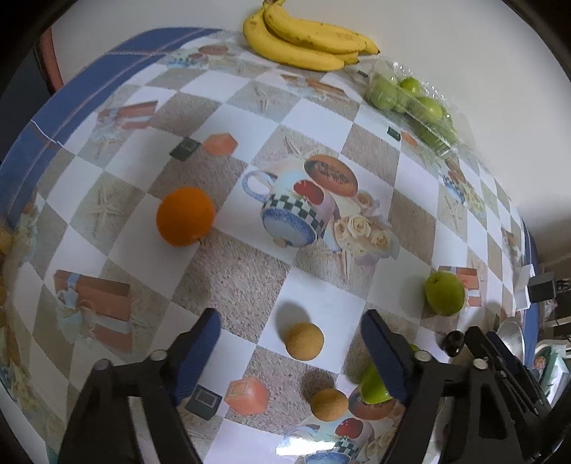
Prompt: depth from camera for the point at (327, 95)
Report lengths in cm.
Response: From the lens, the point at (327, 95) is about 22.3 centimetres away.

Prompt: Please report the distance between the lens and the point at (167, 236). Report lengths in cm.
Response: In camera coordinates, the point at (167, 236) has a depth of 11.9 centimetres.

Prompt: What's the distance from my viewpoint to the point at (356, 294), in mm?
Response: The estimated depth of the point at (356, 294) from the camera is 163 millimetres.

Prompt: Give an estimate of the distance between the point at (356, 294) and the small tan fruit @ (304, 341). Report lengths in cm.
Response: The estimated distance from the small tan fruit @ (304, 341) to the point at (356, 294) is 6.1 centimetres.

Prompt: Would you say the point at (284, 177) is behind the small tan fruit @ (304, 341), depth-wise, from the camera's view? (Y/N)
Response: Y

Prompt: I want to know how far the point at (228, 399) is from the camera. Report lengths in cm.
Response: In this image, the depth of the point at (228, 399) is roughly 12.1 centimetres.

